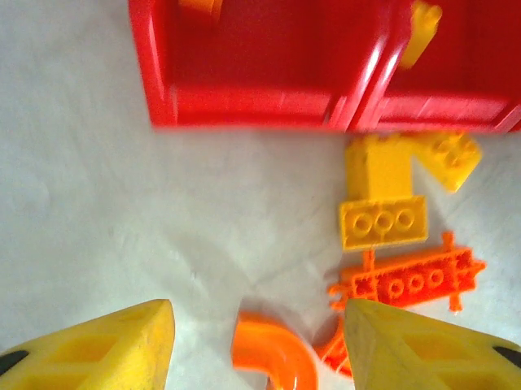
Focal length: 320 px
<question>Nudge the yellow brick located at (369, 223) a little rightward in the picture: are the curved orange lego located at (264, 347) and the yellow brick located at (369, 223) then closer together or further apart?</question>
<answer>Further apart</answer>
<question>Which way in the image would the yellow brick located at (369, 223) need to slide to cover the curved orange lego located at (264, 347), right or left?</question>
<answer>Left</answer>
